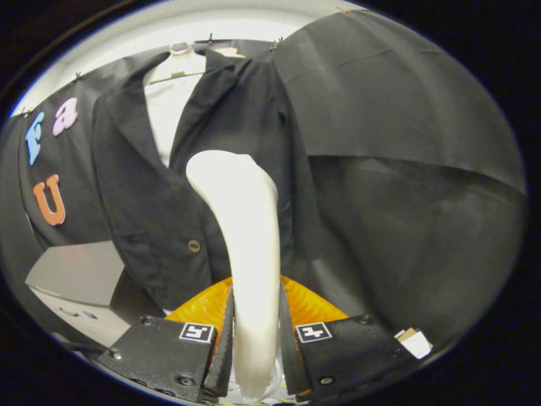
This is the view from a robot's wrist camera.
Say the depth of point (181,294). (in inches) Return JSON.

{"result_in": 12.7}

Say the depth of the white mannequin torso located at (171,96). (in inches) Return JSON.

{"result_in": 9.4}

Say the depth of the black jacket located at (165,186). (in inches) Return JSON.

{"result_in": 10.7}

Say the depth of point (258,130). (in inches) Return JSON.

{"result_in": 11.6}

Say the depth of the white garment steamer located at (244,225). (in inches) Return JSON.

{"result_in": 4.5}

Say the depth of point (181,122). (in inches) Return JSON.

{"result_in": 9.5}

